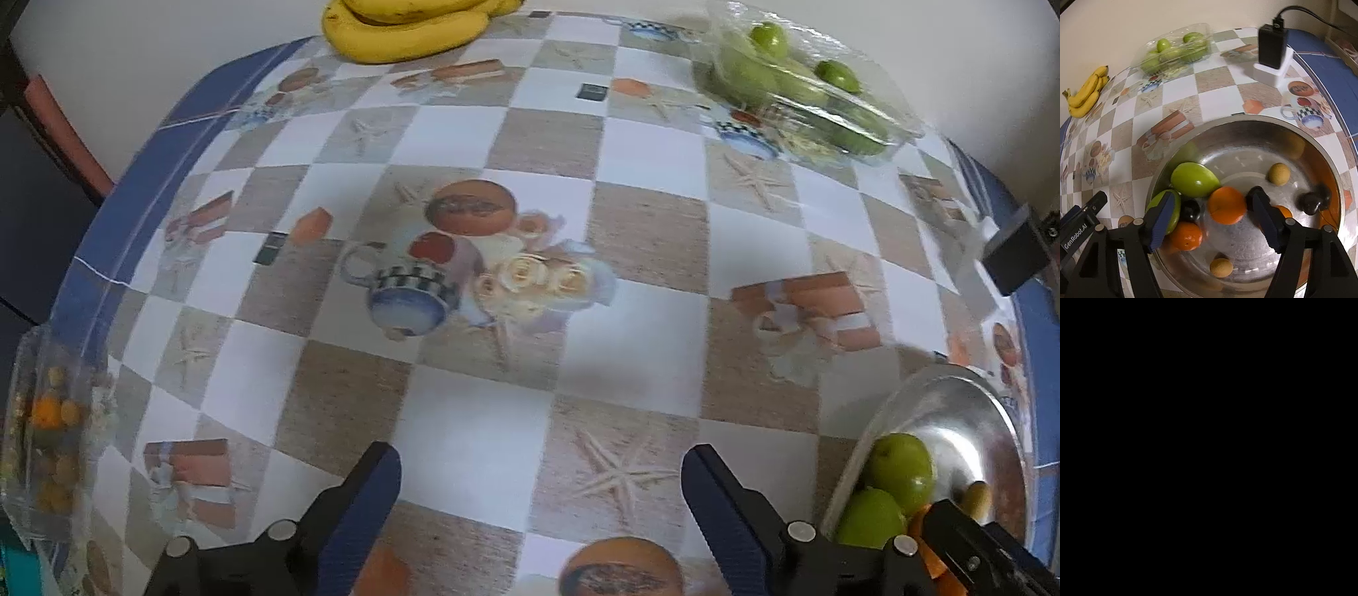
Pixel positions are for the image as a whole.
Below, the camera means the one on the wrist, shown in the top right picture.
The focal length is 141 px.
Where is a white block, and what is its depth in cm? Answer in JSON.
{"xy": [1268, 75], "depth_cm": 18.5}
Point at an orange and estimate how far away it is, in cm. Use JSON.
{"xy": [1227, 205], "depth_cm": 13.1}
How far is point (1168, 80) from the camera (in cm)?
25.0
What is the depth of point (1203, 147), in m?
0.173
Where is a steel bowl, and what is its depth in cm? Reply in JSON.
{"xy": [1328, 160], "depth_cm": 12.1}
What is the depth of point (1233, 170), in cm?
17.3
